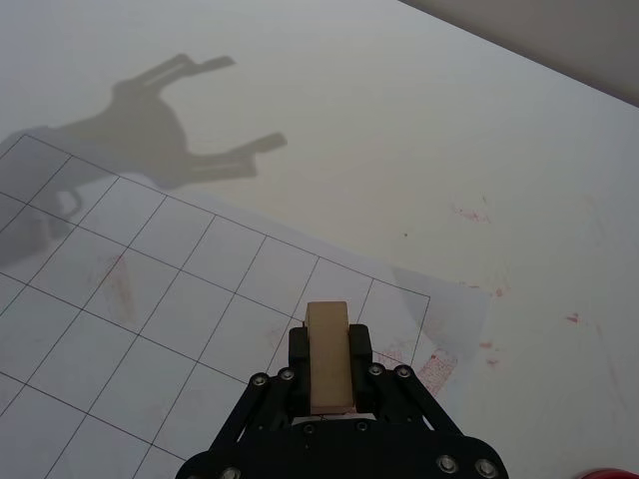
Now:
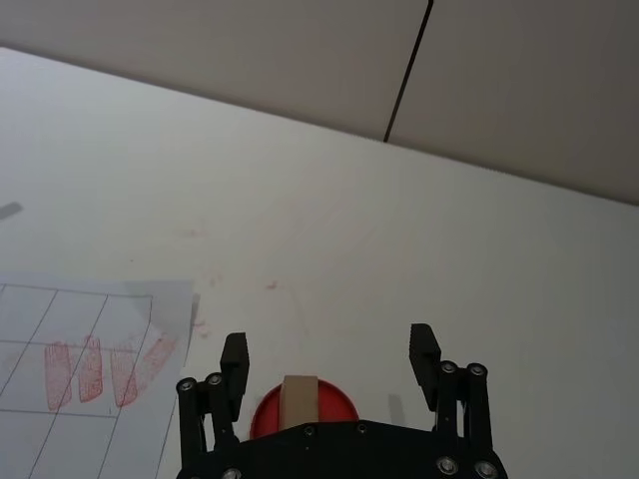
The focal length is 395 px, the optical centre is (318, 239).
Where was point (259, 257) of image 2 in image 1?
[556, 272]
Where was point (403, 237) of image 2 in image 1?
out of view
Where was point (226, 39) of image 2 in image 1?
out of view
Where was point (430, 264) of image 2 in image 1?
out of view
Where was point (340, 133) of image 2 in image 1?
out of view
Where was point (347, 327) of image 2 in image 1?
out of view
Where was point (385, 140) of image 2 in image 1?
out of view
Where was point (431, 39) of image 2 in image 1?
out of view
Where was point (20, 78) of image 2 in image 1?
out of view
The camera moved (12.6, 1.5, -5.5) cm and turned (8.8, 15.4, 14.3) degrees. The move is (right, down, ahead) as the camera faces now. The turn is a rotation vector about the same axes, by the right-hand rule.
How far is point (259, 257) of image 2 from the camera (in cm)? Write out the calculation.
Same point in image 1: (556, 272)
Lens distortion: small
Without the rotation = (556, 272) rotated by (-8.8, -15.4, -14.3) degrees = (439, 285)
Disparity in x = 439 - 259 = 180 px
Pixels from centre = 439 - 318 = 121 px
Depth = (focal length * move right - pixels from centre * move ahead) / disparity = (395 * 12.6 - 121 * (-5.5)) / 180 = (4977 - (-665.5)) / 180 = 5642.5 / 180 = 31.3 cm
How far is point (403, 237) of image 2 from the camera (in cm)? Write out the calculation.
Same point in image 1: out of view, so can't triangulate
Estimated depth ~ 34.5 cm
